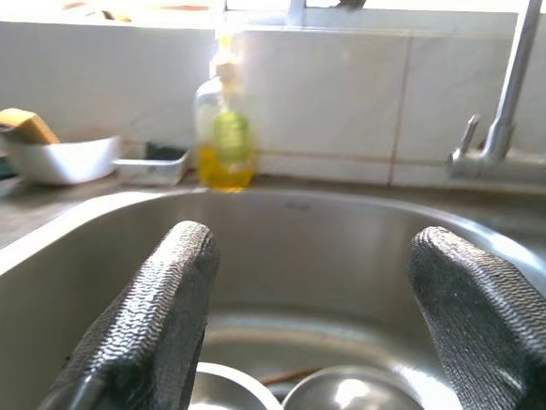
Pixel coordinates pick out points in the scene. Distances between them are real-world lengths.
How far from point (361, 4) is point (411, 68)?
25.0cm

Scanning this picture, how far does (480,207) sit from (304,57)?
0.942ft

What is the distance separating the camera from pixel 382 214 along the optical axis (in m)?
0.465

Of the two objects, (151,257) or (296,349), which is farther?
(296,349)

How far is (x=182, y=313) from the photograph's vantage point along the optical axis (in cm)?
7.0

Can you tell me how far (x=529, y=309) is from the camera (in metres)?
0.063

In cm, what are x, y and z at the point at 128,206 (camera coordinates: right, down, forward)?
(-16.3, 0.2, 43.6)

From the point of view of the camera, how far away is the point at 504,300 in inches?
2.61

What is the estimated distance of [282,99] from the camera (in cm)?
50.8

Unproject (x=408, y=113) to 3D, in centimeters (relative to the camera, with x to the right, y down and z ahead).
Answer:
(17.6, -11.9, 49.0)

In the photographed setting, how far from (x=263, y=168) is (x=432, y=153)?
0.754 ft

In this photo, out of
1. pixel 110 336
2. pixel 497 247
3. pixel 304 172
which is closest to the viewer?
pixel 110 336

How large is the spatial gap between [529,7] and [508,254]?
23.2cm

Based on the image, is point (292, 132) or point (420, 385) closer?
point (420, 385)

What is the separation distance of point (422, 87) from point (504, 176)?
15.6cm

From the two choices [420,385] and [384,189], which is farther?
[384,189]

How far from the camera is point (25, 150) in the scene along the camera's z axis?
1.484ft

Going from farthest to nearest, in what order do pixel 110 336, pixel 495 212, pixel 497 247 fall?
pixel 495 212 > pixel 497 247 > pixel 110 336

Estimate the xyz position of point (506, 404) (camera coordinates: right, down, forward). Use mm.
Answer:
(39, 33, 62)

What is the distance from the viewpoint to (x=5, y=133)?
0.452m

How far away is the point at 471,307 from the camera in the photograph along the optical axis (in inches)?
2.88

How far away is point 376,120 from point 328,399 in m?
0.338

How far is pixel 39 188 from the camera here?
0.477m
